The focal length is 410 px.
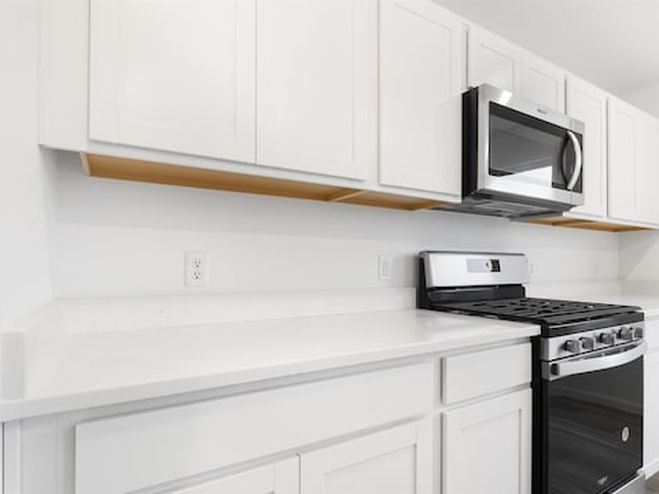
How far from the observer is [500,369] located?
52.5 inches

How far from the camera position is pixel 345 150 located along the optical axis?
56.2 inches

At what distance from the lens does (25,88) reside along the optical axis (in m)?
0.93

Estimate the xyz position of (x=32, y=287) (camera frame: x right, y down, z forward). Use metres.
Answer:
(-0.67, 0.09, 0.97)

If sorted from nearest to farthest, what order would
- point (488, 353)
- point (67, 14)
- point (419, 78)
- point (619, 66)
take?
point (67, 14) → point (488, 353) → point (419, 78) → point (619, 66)

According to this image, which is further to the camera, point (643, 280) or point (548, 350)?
point (643, 280)

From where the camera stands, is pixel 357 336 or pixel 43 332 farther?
pixel 357 336

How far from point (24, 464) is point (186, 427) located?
0.26 m

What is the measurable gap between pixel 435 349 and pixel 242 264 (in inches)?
30.3

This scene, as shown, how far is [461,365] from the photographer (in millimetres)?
1237

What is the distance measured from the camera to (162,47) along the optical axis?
1148 millimetres

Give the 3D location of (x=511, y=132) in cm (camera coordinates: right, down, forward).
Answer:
(79, -50, 175)

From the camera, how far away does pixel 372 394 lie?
1.07 metres

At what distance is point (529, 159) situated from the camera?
5.94 ft

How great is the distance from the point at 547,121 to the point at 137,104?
1709 millimetres

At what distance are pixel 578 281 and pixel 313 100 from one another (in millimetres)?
2363

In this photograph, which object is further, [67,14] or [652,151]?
[652,151]

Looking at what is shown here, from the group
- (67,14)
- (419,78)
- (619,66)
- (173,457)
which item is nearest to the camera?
(173,457)

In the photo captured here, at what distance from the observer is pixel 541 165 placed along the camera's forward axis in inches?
73.4

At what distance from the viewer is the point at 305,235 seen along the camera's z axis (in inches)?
66.8

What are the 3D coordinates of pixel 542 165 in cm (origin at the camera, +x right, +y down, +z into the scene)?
(100, -38, 187)

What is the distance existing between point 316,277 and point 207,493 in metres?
0.96

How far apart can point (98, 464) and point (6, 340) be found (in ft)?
0.89
